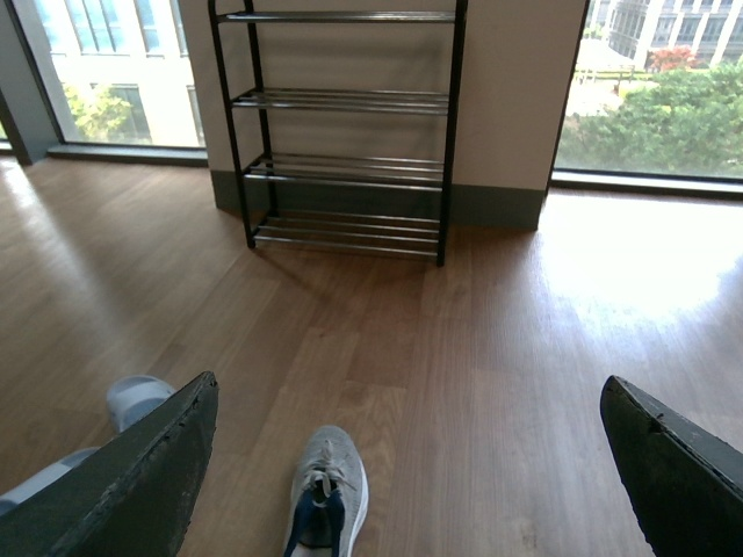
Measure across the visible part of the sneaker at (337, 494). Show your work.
True size ≈ 9.9 cm
Edges: (291, 489), (367, 498)
Size in pixels = sqrt((367 - 291)^2 + (498 - 489)^2) = 77 px
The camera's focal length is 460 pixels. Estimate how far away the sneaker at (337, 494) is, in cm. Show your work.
Depth = focal length * true size / size in pixels = 460 * 9.9 / 77 = 59.1 cm
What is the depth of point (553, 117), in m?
1.183
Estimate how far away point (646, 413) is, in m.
0.085
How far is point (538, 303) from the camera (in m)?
1.003
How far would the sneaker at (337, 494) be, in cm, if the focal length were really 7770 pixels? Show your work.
Depth = focal length * true size / size in pixels = 7770 * 9.9 / 77 = 999.0 cm
